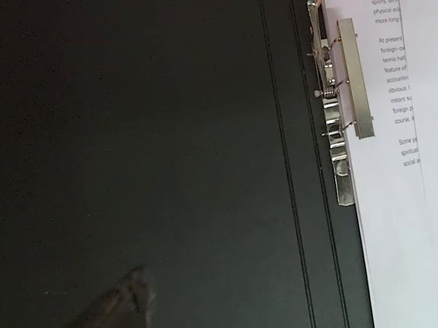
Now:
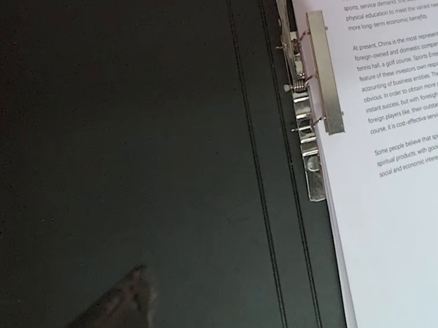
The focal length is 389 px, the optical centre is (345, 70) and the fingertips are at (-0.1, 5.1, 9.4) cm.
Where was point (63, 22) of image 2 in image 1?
[109, 32]
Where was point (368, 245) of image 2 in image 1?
[396, 250]
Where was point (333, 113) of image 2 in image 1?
[363, 118]
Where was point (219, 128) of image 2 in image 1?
[252, 132]
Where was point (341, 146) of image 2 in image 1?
[371, 150]
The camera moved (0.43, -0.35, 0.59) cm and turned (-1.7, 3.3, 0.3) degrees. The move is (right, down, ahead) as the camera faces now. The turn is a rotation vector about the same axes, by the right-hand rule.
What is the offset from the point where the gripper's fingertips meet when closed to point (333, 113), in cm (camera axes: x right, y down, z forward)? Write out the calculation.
In image 1: (363, 118)
Lens distortion: small
Corrected for the turn = (363, 118) rotated by (1.7, -3.3, -0.3) degrees = (341, 106)
Disparity in x = 341 - 333 = 8 px, too small to triangulate
Estimated depth ≈ 22.9 cm
Right of the camera = (x - centre x) * depth / focal length = (333 - 345) * 22.9 / 389 = -0.7 cm
Down from the camera = (y - centre y) * depth / focal length = (113 - 70) * 22.9 / 389 = 2.5 cm
From the fingertips = (right, down, depth) - fingertips = (-0.7, 2.5, 22.9) - (-0.1, 5.1, 9.4) = (-0.6, -2.6, 13.5) cm
Is that point where the fingertips would close? no
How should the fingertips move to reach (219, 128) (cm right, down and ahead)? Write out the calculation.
In image 1: (252, 132)
Lens distortion: small
Corrected for the turn = (252, 132) rotated by (1.7, -3.3, -0.3) degrees = (229, 122)
Disparity in x = 229 - 219 = 10 px
Pixels from centre = 229 - 345 = -116 px
Depth = (focal length * move right - pixels from centre * move ahead) / disparity = (389 * 0.43 - (-116) * 0.59) / 10 = (167.27 - (-68.44)) / 10 = 235.71 / 10 = 23.6 cm
Right of the camera ≈ -7.6 cm
Down from the camera ≈ 3.3 cm
From the fingertips = (right, down, depth) - fingertips = (-7.6, 3.3, 23.6) - (-0.1, 5.1, 9.4) = (-7.5, -1.8, 14.2) cm
Is that point where the fingertips would close? no
